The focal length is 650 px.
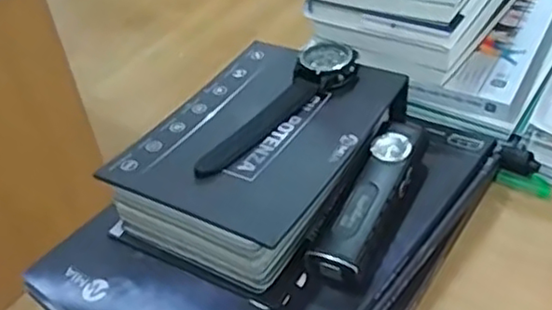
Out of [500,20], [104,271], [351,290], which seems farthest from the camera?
[500,20]

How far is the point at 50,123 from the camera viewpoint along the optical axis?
128.5 centimetres

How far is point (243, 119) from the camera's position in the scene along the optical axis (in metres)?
0.48

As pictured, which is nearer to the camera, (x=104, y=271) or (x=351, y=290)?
(x=351, y=290)

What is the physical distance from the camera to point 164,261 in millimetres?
447

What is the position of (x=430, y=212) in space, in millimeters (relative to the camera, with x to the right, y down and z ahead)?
(106, 39, 452)

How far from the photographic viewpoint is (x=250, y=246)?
1.302ft

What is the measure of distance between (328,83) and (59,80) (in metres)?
0.90

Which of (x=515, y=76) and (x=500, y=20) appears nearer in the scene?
(x=515, y=76)

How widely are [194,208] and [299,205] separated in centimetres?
6.7

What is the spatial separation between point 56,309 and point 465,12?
381mm

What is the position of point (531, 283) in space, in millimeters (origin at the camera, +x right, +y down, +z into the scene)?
(177, 88, 458)

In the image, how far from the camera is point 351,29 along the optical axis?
1.830 ft

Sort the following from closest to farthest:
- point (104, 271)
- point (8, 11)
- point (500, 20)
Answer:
point (104, 271), point (500, 20), point (8, 11)

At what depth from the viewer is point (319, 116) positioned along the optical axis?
0.47 meters

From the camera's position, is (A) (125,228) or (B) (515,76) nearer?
(A) (125,228)

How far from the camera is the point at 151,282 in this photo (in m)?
0.43

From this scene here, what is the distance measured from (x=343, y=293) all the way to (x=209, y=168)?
0.12m

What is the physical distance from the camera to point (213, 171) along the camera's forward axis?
435mm

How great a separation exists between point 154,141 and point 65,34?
1951mm

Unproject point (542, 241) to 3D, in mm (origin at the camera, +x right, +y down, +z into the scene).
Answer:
(195, 63, 483)

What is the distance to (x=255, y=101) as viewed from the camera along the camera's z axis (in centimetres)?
49.4

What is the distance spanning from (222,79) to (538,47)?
0.930 feet
